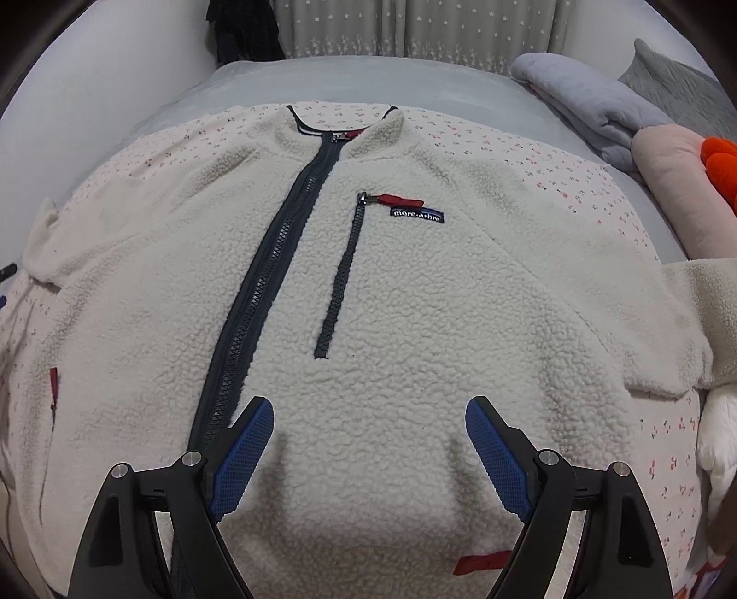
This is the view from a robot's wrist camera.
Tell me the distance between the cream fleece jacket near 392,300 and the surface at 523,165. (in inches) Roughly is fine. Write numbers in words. thirteen inches
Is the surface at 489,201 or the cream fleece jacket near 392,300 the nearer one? the cream fleece jacket near 392,300
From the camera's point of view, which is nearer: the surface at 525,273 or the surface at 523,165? the surface at 525,273
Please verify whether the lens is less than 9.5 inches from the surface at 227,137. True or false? false
